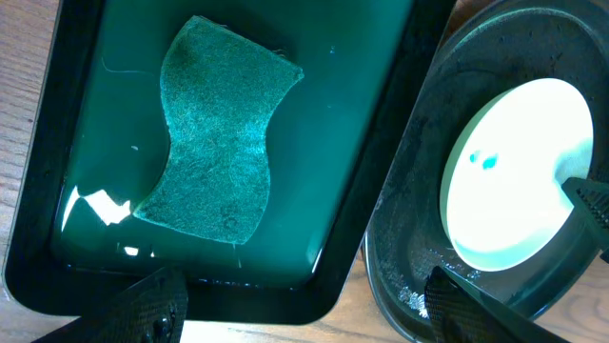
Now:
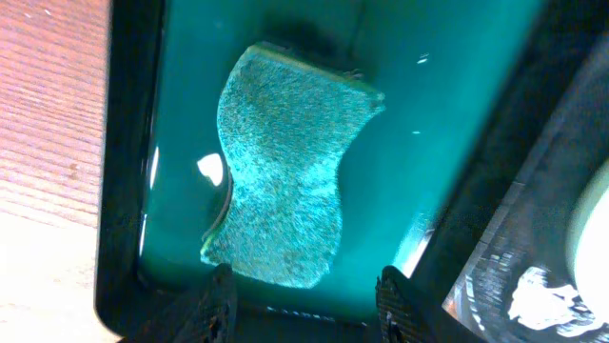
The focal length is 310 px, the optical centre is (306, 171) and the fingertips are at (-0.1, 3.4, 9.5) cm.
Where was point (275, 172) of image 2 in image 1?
[214, 126]
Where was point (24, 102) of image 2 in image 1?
out of view
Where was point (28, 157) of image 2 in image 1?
out of view
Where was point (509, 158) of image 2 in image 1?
[394, 123]
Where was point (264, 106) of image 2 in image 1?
[207, 65]
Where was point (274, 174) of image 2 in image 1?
[213, 128]
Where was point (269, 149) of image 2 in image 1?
[210, 104]
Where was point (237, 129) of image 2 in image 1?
[180, 85]
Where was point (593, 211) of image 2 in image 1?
[454, 172]
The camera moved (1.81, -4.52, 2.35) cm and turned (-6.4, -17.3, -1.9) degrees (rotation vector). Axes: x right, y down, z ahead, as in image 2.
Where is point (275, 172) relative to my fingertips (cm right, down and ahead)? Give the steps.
Match in image 1: (214, 126)
Lens distortion: small
With the camera's turn undone = (214, 126) rotated by (6.4, 17.3, 1.9) degrees = (311, 91)
Parallax in y = 91 - 172 = -81 px
Pixels from centre = 91 - 171 = -80 px
Depth = (focal length * move down - pixels from centre * move ahead) / parallax = (310 * (-4.52) - (-80) * 2.35) / (-81) = (-1401.2 - (-188)) / (-81) = -1213.2 / (-81) = 15.0 cm
Right of the camera = (x - centre x) * depth / focal length = (275 - 306) * 15.0 / 310 = -1.5 cm
Down from the camera = (y - centre y) * depth / focal length = (172 - 171) * 15.0 / 310 = 0.0 cm
From the fingertips = (right, down, depth) - fingertips = (-1.5, 0.0, 15.0) - (-0.1, 3.4, 9.5) = (-1.4, -3.4, 5.5) cm
Between the fingers? no
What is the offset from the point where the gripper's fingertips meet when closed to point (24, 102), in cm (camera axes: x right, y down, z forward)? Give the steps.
Match in image 1: out of view, so can't triangulate
Depth by eye ~ 15.8 cm
Right of the camera ~ -14.6 cm
Down from the camera ~ -3.6 cm
From the fingertips = (right, down, depth) - fingertips = (-14.6, -3.6, 15.8) - (-0.1, 3.4, 9.5) = (-14.5, -7.0, 6.3) cm
Between the fingers? no
